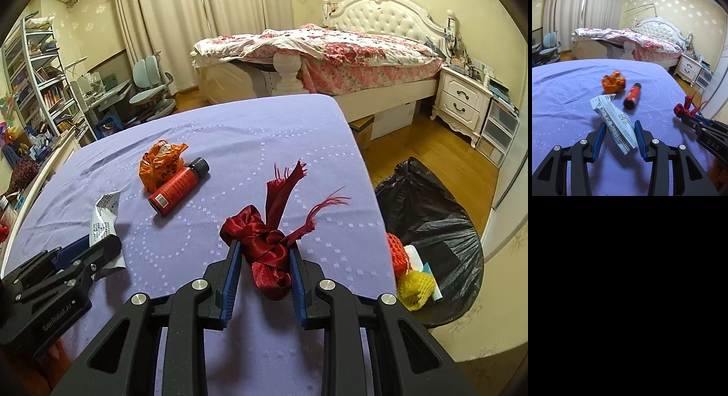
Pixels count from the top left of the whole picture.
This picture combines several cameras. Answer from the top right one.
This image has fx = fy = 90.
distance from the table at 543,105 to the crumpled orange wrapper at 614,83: 165mm
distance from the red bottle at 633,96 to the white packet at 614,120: 78mm
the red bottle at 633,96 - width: 23mm
